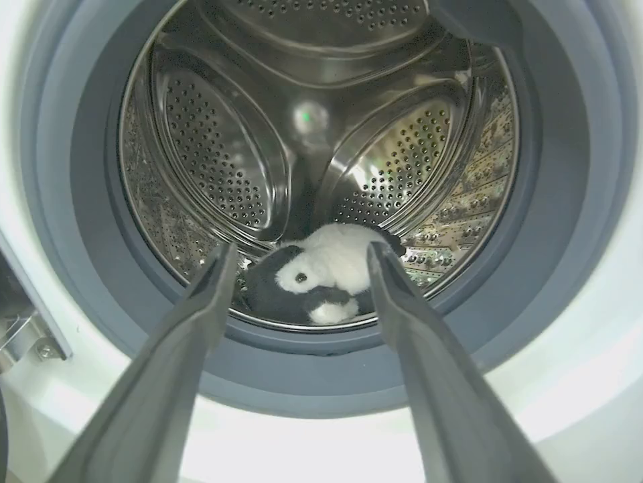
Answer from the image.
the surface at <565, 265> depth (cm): 20.3
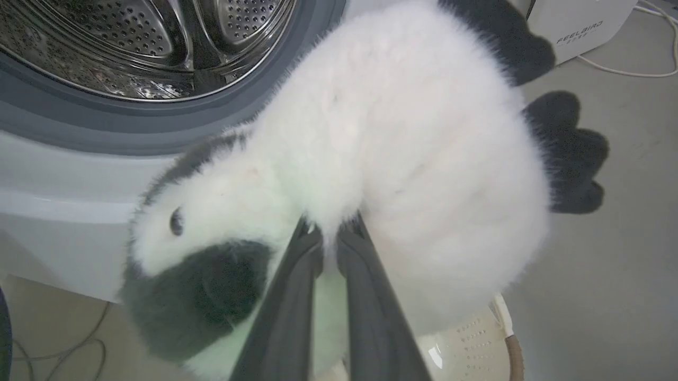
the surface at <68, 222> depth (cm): 25.9
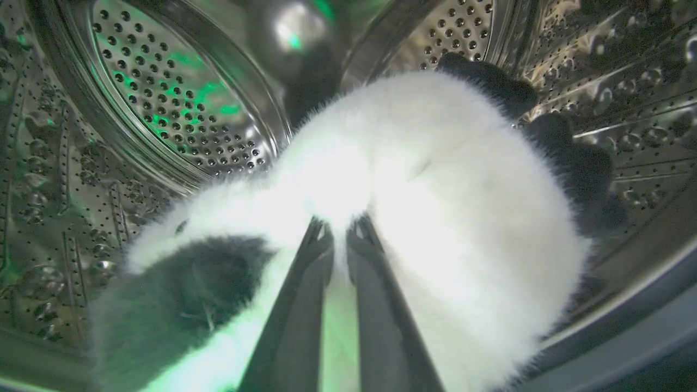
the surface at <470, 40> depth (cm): 32.1
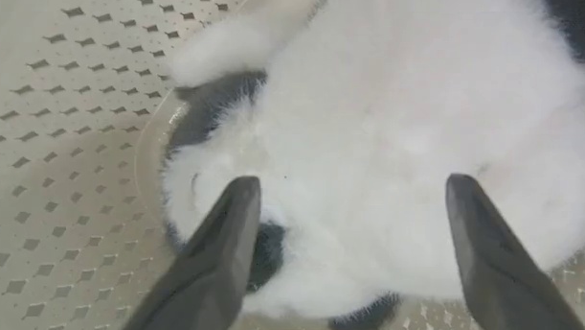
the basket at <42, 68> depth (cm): 20.4
